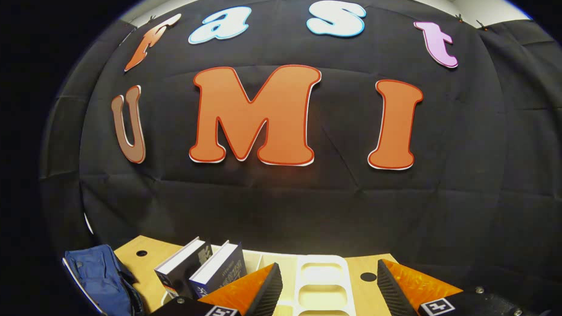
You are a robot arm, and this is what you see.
As far as I can tell, pixel 163,235 is 62.5 cm from the camera.
Of pixel 326,80 and pixel 193,141, the shallower in depth is pixel 326,80.
As far as I can tell, pixel 180,144 is 52.8 cm from the camera.
The photo places pixel 323,188 at a depth of 50.8 cm.
